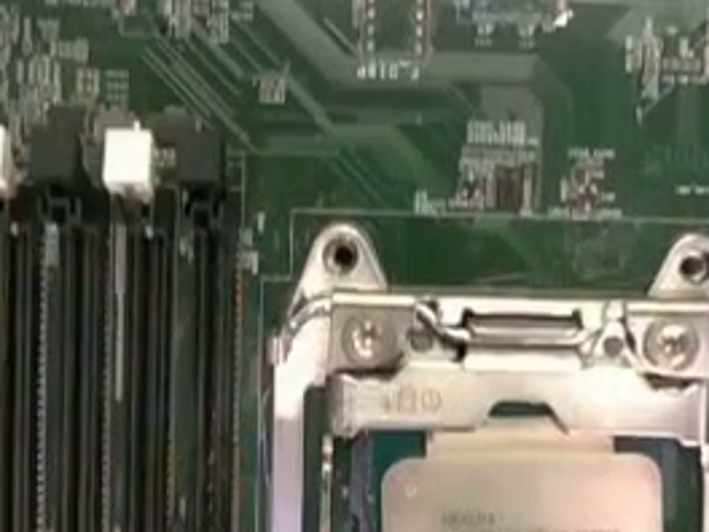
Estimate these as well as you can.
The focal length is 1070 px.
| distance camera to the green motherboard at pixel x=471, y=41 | 0.170 metres |
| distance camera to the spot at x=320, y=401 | 0.169 metres |
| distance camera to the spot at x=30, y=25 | 0.174 metres |
